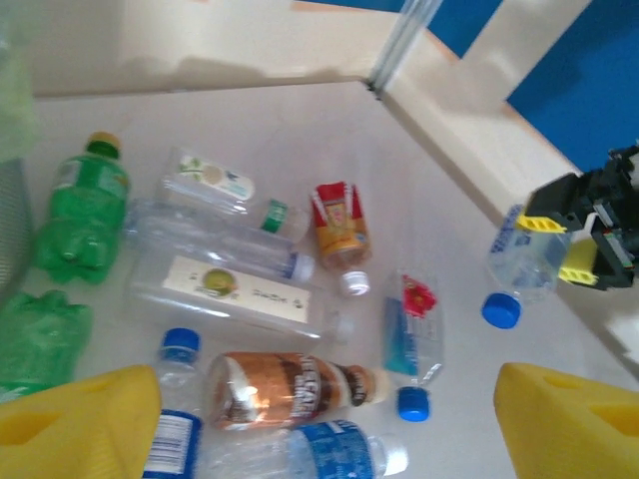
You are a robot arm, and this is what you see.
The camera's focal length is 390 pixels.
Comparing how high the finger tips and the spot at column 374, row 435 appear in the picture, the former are higher.
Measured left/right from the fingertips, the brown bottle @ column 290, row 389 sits 2.6 centimeters left.
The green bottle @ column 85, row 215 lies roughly 31.0 centimeters from the fingertips.
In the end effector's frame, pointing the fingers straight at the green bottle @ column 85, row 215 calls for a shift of 20.0 centimeters left and 5.1 centimeters down.
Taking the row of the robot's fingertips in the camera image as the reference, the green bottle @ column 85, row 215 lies above it.
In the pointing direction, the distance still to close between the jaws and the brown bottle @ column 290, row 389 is 15.2 centimeters.
